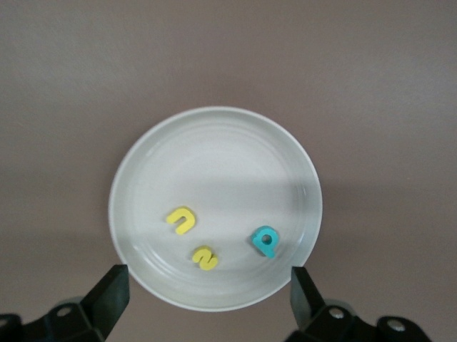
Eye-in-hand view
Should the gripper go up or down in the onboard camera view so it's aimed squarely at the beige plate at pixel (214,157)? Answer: up
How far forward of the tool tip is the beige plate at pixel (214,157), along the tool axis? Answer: 113 millimeters
